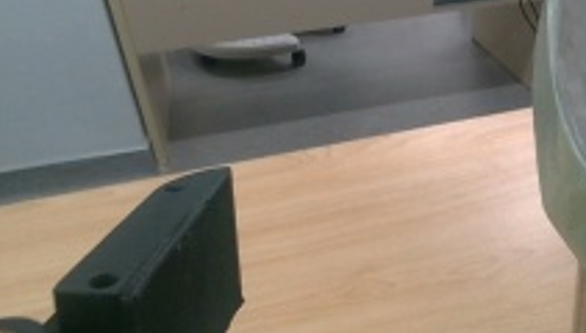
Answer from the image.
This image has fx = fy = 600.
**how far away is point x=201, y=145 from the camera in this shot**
174 cm.

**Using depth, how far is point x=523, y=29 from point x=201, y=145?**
101 cm.

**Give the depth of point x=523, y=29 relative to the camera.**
173 cm.

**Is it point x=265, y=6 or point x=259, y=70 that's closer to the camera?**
Point x=265, y=6.

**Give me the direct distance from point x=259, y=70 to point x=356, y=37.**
42 cm.

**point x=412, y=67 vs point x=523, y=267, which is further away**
Point x=412, y=67.

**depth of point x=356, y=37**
225 cm.

